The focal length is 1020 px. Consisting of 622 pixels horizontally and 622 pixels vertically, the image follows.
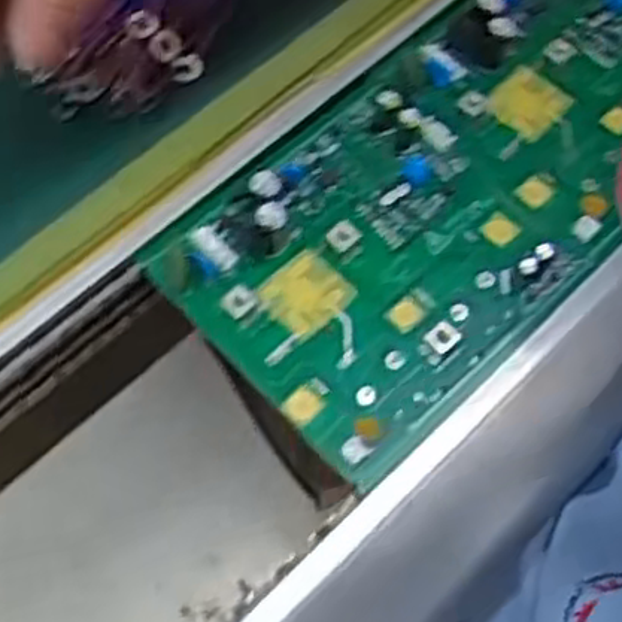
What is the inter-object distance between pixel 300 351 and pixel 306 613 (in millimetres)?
95

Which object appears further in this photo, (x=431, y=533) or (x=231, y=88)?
(x=231, y=88)

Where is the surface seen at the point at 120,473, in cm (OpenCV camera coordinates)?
(-8.6, 7.3, 46.0)

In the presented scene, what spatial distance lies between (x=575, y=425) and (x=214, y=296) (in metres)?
0.14

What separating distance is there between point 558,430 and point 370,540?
0.08 metres

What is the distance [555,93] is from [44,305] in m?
0.23

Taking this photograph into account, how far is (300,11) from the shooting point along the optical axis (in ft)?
1.45

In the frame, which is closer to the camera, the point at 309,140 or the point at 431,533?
the point at 431,533

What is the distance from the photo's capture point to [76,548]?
1.469ft

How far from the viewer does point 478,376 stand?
37.8 cm

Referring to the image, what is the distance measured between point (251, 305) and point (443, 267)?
0.08 m

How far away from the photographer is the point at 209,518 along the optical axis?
0.45 metres

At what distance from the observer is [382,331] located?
383 millimetres

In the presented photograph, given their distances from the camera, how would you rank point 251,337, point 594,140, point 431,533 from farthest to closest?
1. point 594,140
2. point 251,337
3. point 431,533

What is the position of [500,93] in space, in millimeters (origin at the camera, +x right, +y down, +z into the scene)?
(81, -93, 434)

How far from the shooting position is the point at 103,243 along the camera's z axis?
380mm

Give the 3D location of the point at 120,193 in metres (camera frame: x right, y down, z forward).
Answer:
(-0.072, -0.044, 0.382)

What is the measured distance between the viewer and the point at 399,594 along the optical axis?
1.097 ft

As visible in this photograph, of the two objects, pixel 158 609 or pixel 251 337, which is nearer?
pixel 251 337

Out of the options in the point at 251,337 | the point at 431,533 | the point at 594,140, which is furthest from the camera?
the point at 594,140

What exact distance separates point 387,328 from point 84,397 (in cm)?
16.1

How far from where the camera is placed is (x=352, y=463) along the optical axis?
36.1 cm

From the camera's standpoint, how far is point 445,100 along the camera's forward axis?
0.42 metres
